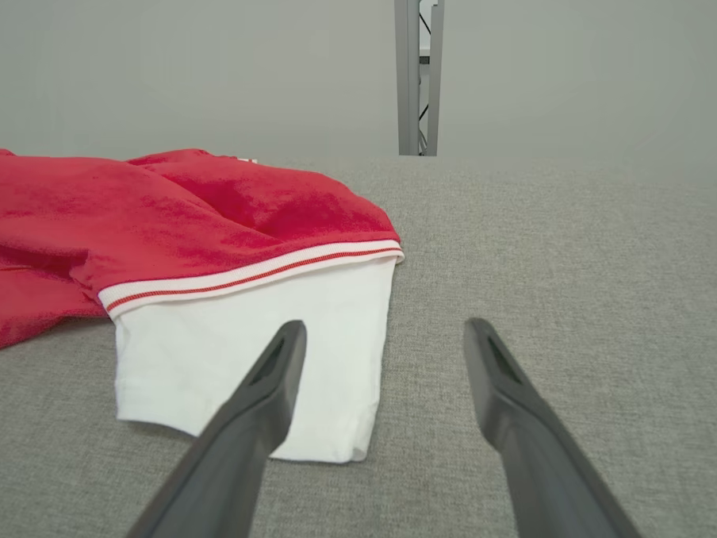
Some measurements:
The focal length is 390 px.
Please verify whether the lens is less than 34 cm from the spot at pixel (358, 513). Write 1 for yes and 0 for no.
1
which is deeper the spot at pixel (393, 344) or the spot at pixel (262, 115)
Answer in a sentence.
The spot at pixel (262, 115) sits farther back.
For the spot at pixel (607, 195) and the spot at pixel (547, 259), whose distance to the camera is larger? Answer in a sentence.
The spot at pixel (607, 195) is the more distant one.
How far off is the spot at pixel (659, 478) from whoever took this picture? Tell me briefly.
13.6 cm.
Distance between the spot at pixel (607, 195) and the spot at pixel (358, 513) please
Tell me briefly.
Best guess: 28.8 cm.
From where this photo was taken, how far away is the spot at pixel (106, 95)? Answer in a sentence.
The depth is 69.1 cm.
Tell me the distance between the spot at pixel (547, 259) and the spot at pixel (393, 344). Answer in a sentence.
It comes to 11.3 cm.
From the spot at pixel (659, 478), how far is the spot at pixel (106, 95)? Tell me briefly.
About 86.8 cm.
